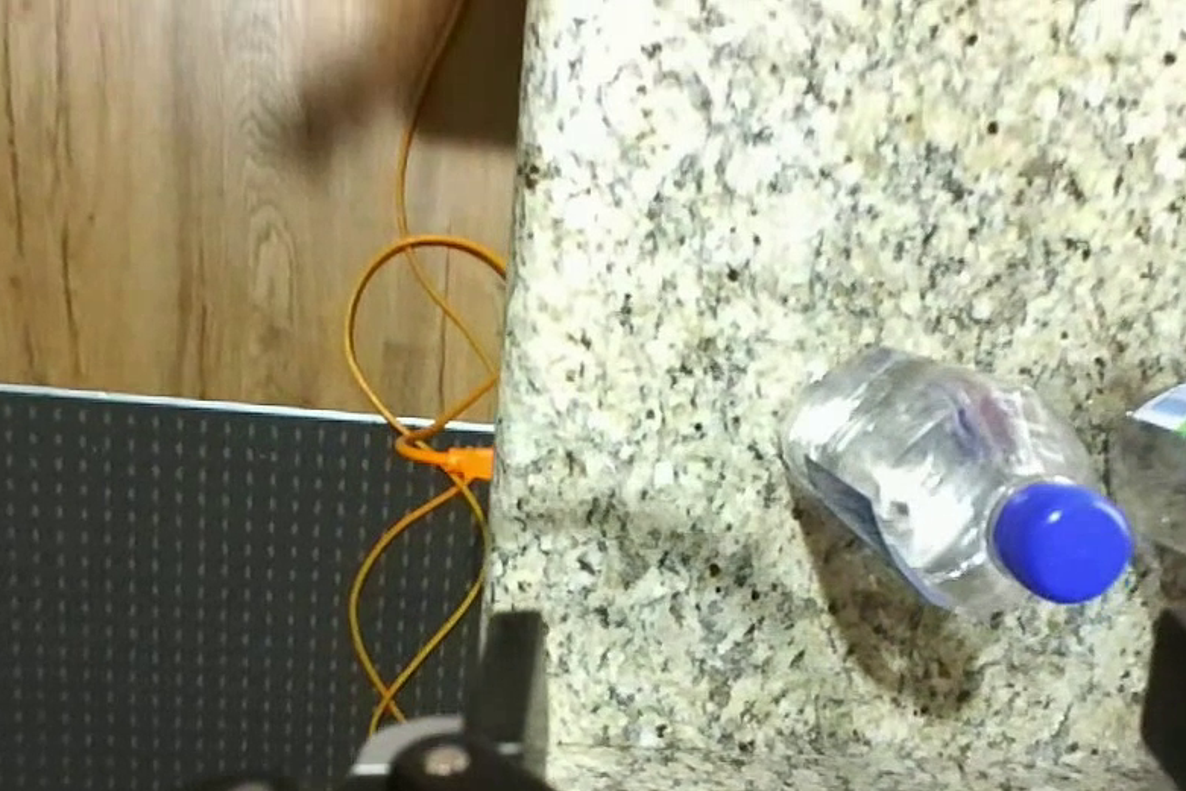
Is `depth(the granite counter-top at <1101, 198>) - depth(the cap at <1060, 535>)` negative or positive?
positive
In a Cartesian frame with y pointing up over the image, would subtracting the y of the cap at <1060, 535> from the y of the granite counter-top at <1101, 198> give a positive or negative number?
positive
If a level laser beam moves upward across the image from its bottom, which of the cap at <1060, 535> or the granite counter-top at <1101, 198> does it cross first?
the cap
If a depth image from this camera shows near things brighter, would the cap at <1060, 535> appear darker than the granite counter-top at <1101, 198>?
no
